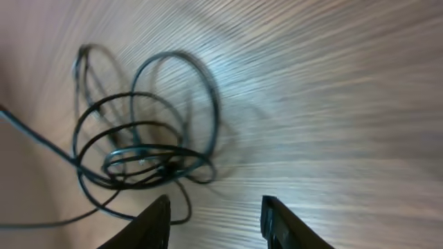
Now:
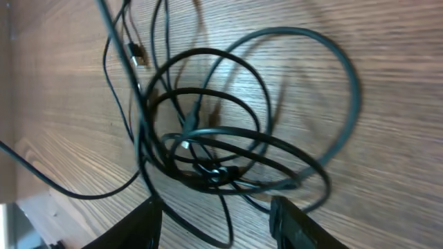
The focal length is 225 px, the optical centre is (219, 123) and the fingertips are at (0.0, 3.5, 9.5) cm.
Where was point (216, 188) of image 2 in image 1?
[167, 180]
